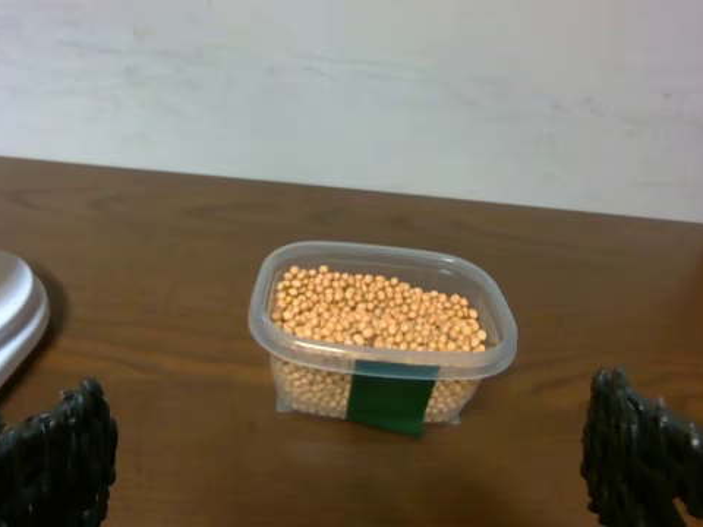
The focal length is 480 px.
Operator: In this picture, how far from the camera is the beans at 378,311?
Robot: Roughly 0.308 m.
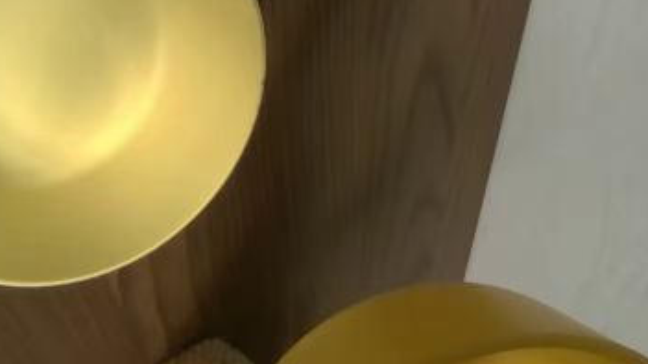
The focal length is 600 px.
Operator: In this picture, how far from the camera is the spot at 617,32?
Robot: Roughly 0.425 m.
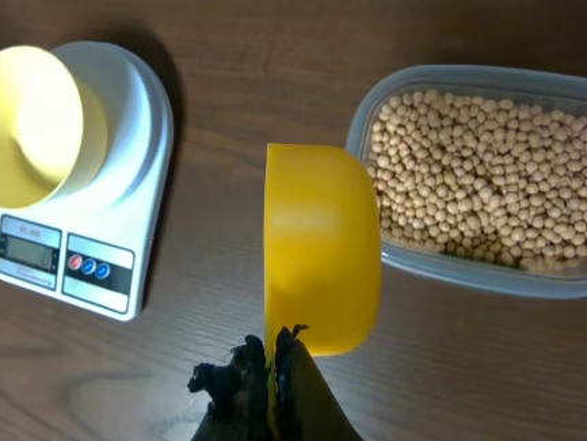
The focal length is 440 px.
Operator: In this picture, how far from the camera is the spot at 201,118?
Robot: Roughly 0.358 m.
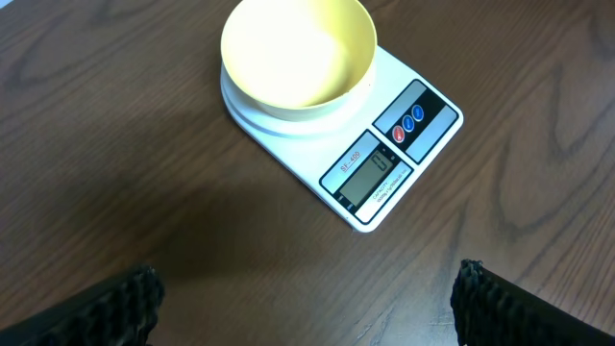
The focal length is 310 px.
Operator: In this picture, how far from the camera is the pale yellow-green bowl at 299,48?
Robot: Roughly 0.282 m.
